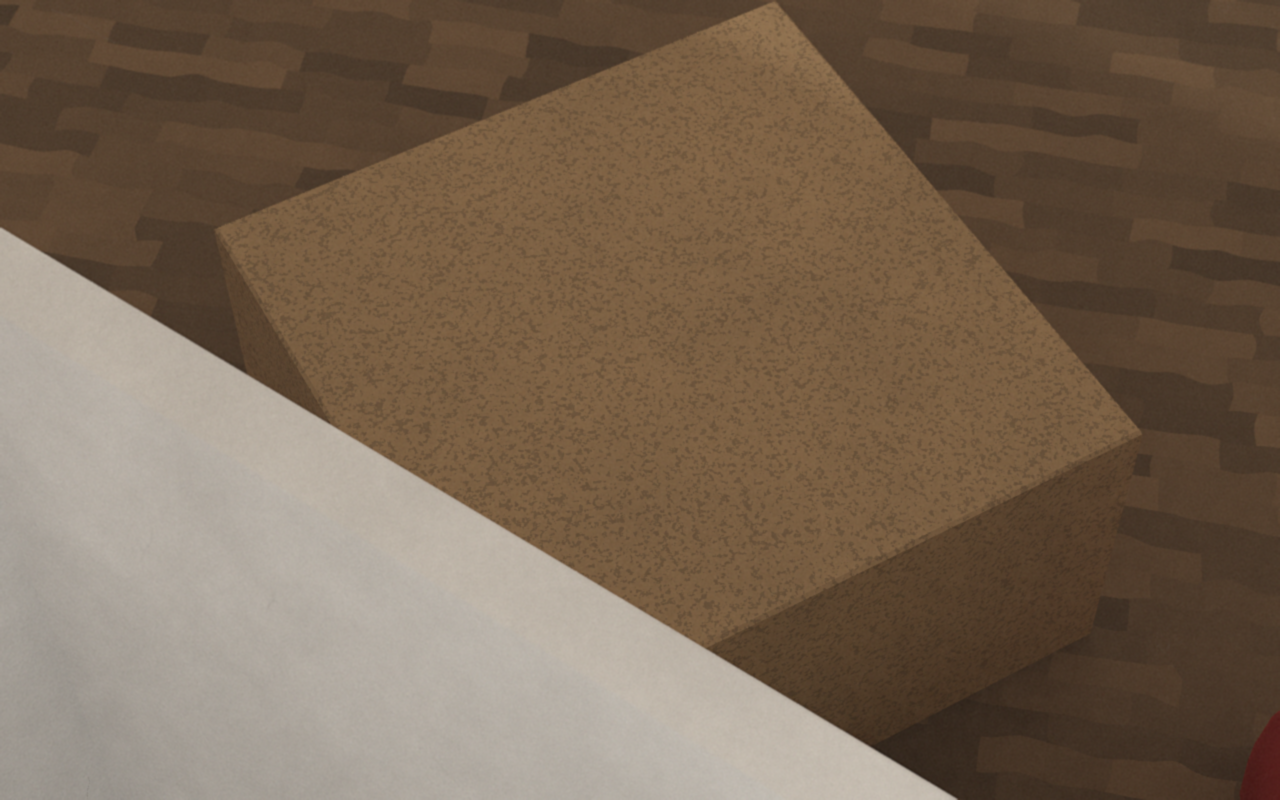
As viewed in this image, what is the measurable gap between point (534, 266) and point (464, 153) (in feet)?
0.12

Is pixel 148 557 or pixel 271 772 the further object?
pixel 271 772

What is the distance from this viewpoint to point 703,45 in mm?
565

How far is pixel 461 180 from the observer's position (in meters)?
0.54

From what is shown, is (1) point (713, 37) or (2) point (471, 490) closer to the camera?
(2) point (471, 490)

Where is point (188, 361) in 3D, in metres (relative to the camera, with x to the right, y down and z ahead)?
(-0.062, -0.005, 0.333)

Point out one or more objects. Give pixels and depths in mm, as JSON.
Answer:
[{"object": "box", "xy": [713, 371], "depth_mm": 508}]

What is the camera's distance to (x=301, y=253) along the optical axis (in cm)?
52.8

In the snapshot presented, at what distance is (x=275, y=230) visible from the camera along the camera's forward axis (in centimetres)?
53.2

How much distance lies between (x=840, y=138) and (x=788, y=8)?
0.15m

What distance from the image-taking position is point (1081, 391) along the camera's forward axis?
50.4 cm

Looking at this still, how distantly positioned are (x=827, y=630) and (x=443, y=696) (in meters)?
0.17

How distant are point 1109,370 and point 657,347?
0.485 feet

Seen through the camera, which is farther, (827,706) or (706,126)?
(706,126)

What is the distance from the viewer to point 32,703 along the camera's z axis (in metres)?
0.43

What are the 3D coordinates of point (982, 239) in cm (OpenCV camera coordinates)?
(8.9, -4.2, 63.3)

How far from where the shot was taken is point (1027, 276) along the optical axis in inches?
24.62

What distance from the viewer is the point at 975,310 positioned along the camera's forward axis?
51.7cm
